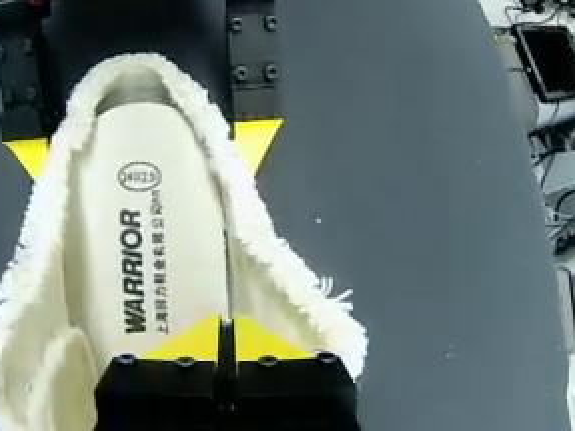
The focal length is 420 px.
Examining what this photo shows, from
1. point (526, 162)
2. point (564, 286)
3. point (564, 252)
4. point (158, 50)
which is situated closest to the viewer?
point (158, 50)

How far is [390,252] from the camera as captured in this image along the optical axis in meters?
0.211

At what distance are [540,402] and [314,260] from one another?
0.194 metres

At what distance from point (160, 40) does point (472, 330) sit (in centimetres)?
23.1

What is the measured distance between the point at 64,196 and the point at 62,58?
0.092m

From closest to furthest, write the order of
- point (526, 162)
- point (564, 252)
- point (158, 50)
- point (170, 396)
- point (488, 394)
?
1. point (170, 396)
2. point (158, 50)
3. point (488, 394)
4. point (526, 162)
5. point (564, 252)

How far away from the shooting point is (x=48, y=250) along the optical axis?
119mm

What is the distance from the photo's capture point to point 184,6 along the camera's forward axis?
0.201m

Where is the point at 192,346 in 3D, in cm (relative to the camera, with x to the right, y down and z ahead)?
(-2.1, 3.0, 9.2)

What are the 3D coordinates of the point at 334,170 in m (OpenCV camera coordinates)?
(0.024, -0.022, 0.209)

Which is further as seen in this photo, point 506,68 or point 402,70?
point 506,68

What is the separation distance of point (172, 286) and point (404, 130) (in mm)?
146

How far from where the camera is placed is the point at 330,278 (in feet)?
0.662

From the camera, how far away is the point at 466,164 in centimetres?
23.0

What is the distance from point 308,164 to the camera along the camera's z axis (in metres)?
0.206

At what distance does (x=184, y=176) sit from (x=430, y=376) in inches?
6.46

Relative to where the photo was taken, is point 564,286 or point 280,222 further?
point 564,286

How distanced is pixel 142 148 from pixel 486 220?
190 mm

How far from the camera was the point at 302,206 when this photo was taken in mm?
203

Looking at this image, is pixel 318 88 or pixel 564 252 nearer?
pixel 318 88

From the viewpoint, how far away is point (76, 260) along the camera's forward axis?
0.484ft

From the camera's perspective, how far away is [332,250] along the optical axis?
0.668 ft

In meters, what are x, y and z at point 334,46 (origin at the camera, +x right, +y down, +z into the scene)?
(0.028, -0.092, 0.219)
